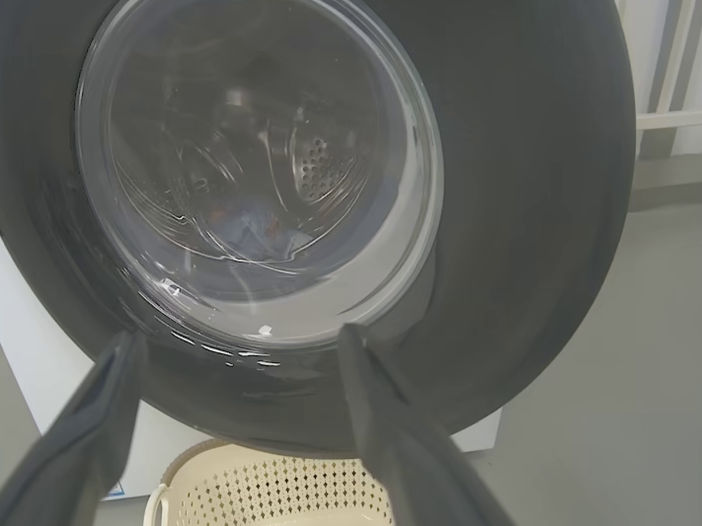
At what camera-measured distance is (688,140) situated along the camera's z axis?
5.135ft

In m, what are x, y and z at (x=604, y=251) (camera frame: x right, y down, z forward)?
(0.135, -0.006, 0.289)

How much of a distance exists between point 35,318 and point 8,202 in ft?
0.43

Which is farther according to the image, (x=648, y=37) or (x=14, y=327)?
(x=648, y=37)

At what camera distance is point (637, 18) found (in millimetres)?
1301

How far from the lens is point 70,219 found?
1.254 ft

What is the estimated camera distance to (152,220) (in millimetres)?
438

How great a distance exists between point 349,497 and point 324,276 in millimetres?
281

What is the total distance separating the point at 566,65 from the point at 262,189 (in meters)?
0.29

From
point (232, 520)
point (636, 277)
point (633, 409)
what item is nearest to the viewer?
point (232, 520)

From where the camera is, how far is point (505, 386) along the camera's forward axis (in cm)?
34.6

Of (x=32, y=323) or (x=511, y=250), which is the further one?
(x=32, y=323)

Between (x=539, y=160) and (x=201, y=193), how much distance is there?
0.30 m

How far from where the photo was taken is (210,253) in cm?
47.1

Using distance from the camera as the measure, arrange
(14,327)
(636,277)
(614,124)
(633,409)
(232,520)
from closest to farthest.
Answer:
(614,124), (14,327), (232,520), (633,409), (636,277)

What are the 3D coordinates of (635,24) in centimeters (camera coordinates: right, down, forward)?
(69.2, -59.0, 129.7)

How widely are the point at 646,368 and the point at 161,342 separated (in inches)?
29.22

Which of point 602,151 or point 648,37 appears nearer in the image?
point 602,151

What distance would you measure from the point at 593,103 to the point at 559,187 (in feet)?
0.15

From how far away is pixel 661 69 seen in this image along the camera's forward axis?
1.39 metres

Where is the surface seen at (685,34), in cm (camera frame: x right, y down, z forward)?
(84.0, -58.2, 134.9)

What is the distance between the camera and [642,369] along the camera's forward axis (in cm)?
82.7

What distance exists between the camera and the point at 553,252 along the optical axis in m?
0.30
